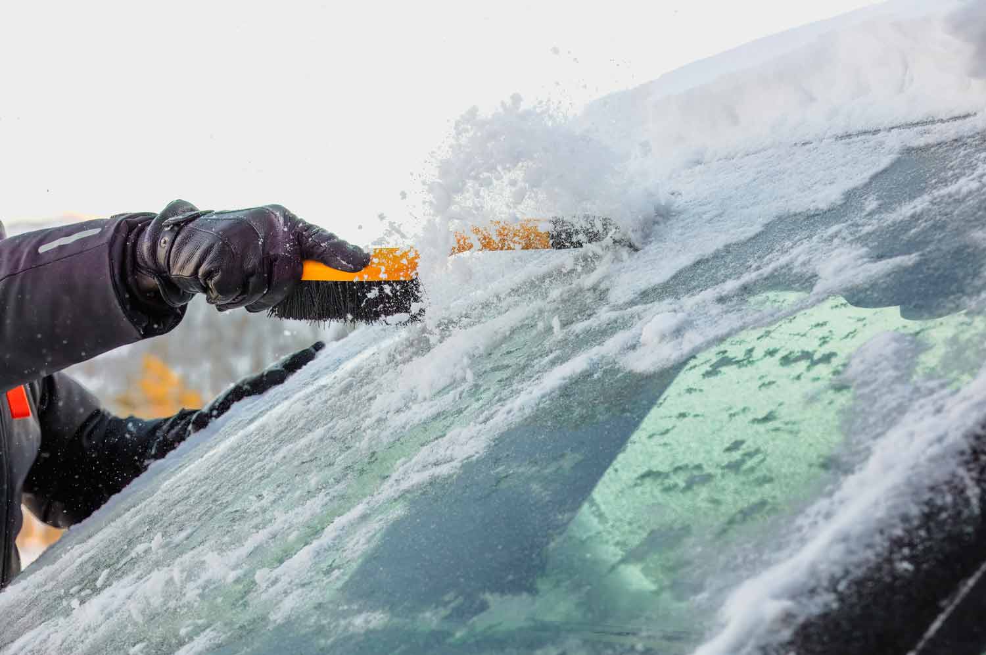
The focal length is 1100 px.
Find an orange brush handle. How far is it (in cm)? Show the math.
Position in the image: (410, 256)
Endpoints: (302, 278), (548, 233)
Span in pixels = √((548 - 302)² + (278 - 233)²) = 250 px
Actual span ≈ 23.2 cm
Distance from the camera = focal length × actual span / span in pixels = 1100 × 23.2 / 250 = 102.1 cm
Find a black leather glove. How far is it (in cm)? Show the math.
Position in the image: (231, 256)
Endpoints: (132, 260), (367, 254)
Span in pixels = √((367 - 132)² + (260 - 254)²) = 235 px
Actual span ≈ 20.6 cm
Distance from the camera = focal length × actual span / span in pixels = 1100 × 20.6 / 235 = 96.4 cm
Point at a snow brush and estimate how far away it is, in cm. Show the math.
Position in the image: (401, 269)
Endpoints: (268, 314), (609, 219)
Span in pixels = √((609 - 268)² + (314 - 219)²) = 354 px
Actual span ≈ 32.9 cm
Distance from the camera = focal length × actual span / span in pixels = 1100 × 32.9 / 354 = 102.2 cm
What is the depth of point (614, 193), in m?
0.995
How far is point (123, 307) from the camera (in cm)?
97.2
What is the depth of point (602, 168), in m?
0.999
